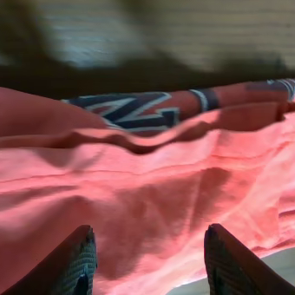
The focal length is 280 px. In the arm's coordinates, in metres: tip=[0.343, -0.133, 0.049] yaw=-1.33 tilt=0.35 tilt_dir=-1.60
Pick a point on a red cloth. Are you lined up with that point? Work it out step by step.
Red cloth: pixel (132, 182)
Spot straight below the gripper: (121, 173)
Offset right in the image ≈ 0.005 m
Offset up in the image ≈ -0.007 m
Image right, in the arm's axes = (cos(yaw), sin(yaw)) = (cos(-1.33), sin(-1.33)) = (0.238, -0.971)
Image up, in the arm's axes = (-sin(yaw), cos(yaw)) = (0.971, 0.238)
Move = offset right × image right + offset up × image up = 0.005 × (0.238, -0.971) + (-0.007) × (0.971, 0.238) = (-0.006, -0.007) m
New position = tip + move = (0.343, -0.133) + (-0.006, -0.007) = (0.337, -0.140) m
Distance to move = √((-0.006)² + (-0.007)²) = 0.009 m
Lined up (within 0.02 m)? 0.009 < 0.02, so yes
